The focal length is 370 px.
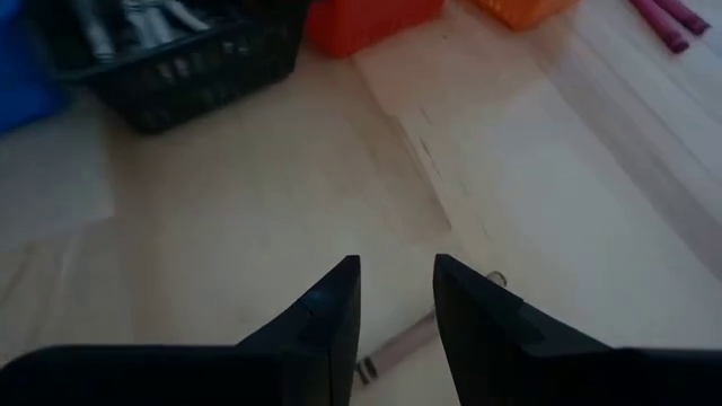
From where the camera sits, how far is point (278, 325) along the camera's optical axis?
0.063 m

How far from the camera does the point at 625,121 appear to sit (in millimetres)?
218

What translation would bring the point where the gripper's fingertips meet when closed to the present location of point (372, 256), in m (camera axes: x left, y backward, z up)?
(0.008, -0.052, -0.004)

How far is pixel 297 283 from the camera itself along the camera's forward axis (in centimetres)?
15.2

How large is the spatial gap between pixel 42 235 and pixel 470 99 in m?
0.219

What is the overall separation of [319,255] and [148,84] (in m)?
0.098

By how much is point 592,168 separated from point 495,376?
174 mm

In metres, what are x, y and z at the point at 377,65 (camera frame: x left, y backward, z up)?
(-0.007, -0.217, 0.083)

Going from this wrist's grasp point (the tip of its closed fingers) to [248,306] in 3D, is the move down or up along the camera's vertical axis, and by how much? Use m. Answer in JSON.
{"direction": "down", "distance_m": 0.022}

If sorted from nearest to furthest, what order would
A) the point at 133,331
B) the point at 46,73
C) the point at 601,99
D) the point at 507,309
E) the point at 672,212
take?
the point at 507,309, the point at 133,331, the point at 46,73, the point at 672,212, the point at 601,99

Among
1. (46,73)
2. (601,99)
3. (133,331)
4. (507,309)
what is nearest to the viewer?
(507,309)

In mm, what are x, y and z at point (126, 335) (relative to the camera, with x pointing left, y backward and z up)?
(90, -136, -49)

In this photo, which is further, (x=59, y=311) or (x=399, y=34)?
(x=399, y=34)

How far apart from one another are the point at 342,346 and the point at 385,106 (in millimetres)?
161

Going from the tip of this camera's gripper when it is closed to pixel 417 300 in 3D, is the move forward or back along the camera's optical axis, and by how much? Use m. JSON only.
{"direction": "forward", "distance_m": 0.045}

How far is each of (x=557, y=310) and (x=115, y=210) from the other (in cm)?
19.9

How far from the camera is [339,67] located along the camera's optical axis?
21.4 cm

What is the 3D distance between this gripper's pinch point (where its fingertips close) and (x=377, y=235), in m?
0.058

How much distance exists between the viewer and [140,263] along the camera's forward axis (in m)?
0.149

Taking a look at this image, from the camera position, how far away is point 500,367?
6.3cm

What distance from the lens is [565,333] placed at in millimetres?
60

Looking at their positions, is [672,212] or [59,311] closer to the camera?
[59,311]

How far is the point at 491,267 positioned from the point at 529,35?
0.176 m

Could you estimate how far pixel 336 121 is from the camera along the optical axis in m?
0.195

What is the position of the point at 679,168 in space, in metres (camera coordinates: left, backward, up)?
(-0.178, -0.205, 0.021)

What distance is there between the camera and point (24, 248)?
0.147m

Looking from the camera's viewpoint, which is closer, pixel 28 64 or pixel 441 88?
pixel 28 64
